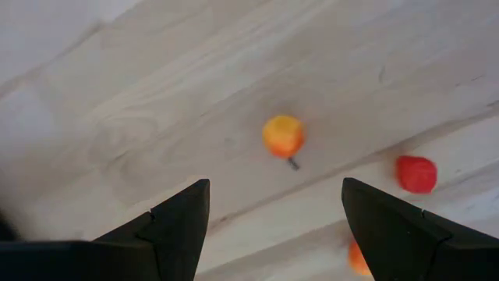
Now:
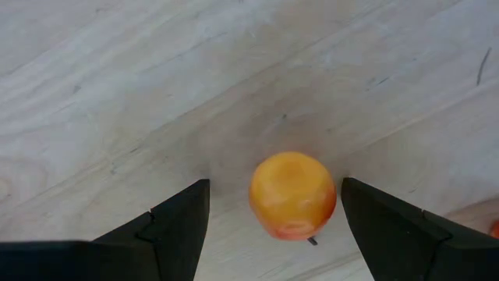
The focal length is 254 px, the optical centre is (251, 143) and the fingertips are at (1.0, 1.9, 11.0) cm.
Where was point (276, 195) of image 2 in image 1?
[275, 136]
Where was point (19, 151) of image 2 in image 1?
[145, 114]
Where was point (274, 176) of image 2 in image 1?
[273, 127]
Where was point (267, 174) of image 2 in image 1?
[270, 126]
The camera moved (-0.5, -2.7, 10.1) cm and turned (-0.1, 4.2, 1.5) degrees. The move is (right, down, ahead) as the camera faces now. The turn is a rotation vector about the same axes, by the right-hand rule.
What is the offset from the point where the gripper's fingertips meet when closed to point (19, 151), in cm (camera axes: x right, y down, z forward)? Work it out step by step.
In image 1: (145, 114)
Lens distortion: small
With the camera's turn undone = (145, 114) rotated by (0.1, -4.2, -1.5) degrees = (122, 116)
Disparity in x = 122 − 19 = 103 px
Pixels from centre = 122 − 251 = -129 px
Depth = (focal length × move right − pixels from centre × move ahead) ÷ disparity = (254 × (-0.5) − (-129) × 10.1) ÷ 103 = (-127 − (-1302.9)) ÷ 103 = 1175.9 ÷ 103 = 11.4 cm
Right of the camera ≈ -10.6 cm
Down from the camera ≈ 0.4 cm
Offset = (right, down, depth) − fingertips = (-10.6, 0.4, 11.4) − (1.0, 1.9, 11.0) = (-11.6, -1.5, 0.4) cm
If I closed now, would that point be between the fingertips? no
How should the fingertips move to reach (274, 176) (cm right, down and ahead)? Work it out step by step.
In image 1: (273, 127)
Lens distortion: small
With the camera's turn undone = (273, 127) rotated by (0.1, -4.2, -1.5) degrees = (254, 126)
Disparity in y = 126 − 176 = -50 px
Pixels from centre = 126 − 143 = -17 px
Depth = (focal length × move down − pixels from centre × move ahead) ÷ disparity = (254 × (-2.7) − (-17) × 10.1) ÷ (-50) = (-685.8 − (-171.7)) ÷ (-50) = -514.1 ÷ (-50) = 10.3 cm
Right of the camera = (x − centre x) × depth ÷ focal length = (274 − 251) × 10.3 ÷ 254 = 0.9 cm
Down from the camera = (y − centre y) × depth ÷ focal length = (176 − 143) × 10.3 ÷ 254 = 1.3 cm
Offset = (right, down, depth) − fingertips = (0.9, 1.3, 10.3) − (1.0, 1.9, 11.0) = (-0.1, -0.6, -0.7) cm
If I closed now, would that point be between the fingertips? yes
